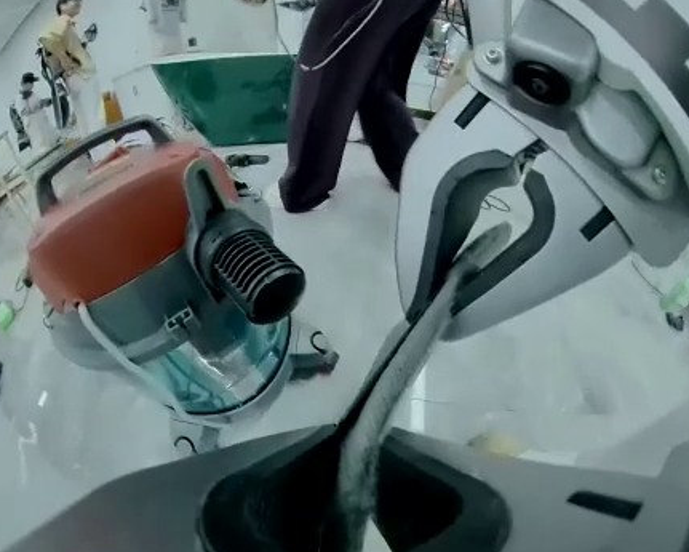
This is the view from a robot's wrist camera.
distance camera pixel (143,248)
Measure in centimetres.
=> 14.8cm
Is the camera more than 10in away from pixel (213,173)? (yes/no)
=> no
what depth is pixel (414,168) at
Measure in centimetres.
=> 10.4cm
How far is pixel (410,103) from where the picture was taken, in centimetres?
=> 206.8cm
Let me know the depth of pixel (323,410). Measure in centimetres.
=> 41.4cm
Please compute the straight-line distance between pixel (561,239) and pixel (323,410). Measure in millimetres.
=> 453mm
